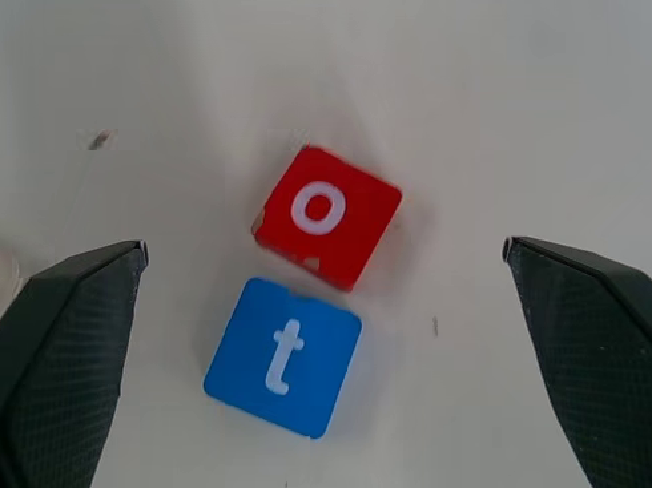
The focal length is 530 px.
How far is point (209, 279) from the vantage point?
0.491ft

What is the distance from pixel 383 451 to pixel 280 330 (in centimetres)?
4.3

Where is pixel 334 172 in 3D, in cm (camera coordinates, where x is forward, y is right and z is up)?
(15.1, 0.2, 2.1)

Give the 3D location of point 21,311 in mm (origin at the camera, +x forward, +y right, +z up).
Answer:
(68, -40, -9)

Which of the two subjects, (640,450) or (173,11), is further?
(173,11)

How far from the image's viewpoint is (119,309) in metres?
0.09

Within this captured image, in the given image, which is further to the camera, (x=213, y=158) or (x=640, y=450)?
(x=213, y=158)

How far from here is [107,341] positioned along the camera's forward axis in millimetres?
84

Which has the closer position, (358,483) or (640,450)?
(640,450)

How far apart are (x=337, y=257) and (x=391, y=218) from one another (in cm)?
2.6

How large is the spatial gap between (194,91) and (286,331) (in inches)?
3.30

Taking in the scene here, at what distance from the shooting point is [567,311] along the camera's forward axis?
8.5 cm

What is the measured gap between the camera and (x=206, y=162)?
0.16 meters

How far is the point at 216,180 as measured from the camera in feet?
0.52

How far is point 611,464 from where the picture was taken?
75 millimetres

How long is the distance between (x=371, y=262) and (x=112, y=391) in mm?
88

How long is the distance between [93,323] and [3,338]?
0.048ft

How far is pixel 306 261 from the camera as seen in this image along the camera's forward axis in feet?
0.48

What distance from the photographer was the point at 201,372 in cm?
14.3

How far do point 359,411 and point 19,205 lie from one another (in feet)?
0.38

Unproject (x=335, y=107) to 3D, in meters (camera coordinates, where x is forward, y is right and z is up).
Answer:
(0.168, 0.003, 0.044)
